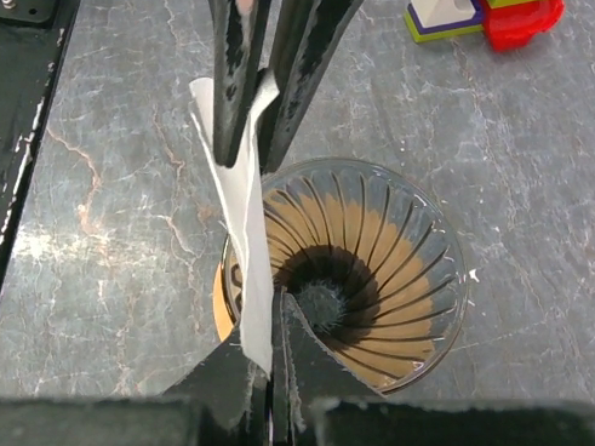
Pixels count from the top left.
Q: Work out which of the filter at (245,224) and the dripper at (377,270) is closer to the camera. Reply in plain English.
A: Going with the filter.
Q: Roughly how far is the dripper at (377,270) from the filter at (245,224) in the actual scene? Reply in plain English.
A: About 18.1 centimetres apart.
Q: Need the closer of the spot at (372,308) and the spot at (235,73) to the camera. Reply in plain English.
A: The spot at (235,73), it seems.
